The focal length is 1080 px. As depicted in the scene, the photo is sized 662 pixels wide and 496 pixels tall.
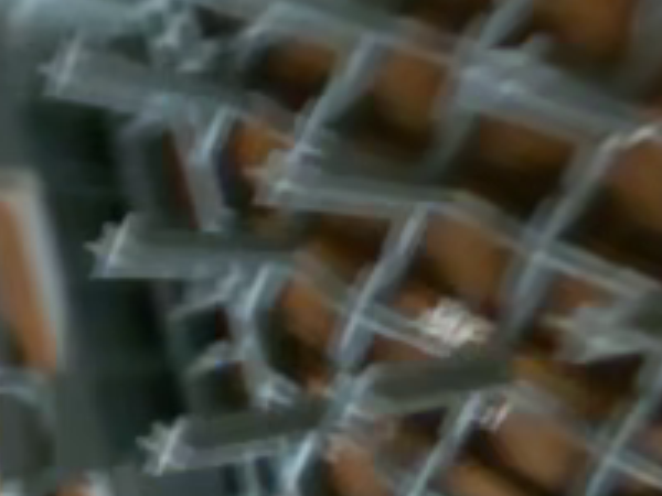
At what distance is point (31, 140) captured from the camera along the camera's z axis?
340mm

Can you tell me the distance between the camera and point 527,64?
31.0 centimetres

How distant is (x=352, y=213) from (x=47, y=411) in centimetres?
11.1

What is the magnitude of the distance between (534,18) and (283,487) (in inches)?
6.09

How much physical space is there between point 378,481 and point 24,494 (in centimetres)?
10.6

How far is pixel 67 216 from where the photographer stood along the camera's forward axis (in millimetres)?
342

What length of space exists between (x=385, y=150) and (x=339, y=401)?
11.4 centimetres

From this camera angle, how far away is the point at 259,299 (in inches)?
13.74

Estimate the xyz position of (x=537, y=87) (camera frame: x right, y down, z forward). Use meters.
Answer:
(0.050, -0.041, 0.299)

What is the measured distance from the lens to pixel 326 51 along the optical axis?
1.138 feet

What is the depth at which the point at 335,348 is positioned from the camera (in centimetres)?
33.3

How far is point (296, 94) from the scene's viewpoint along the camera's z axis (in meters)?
0.353

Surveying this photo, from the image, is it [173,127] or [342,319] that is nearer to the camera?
[342,319]

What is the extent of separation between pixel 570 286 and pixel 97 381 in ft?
0.449

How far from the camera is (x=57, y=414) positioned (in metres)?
0.308

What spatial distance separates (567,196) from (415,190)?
0.039 m

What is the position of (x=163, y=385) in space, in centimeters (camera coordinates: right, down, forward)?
(-5.5, 4.5, 35.5)

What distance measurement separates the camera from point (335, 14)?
32.9cm

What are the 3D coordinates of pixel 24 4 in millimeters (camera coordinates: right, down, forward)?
(-98, -80, 339)
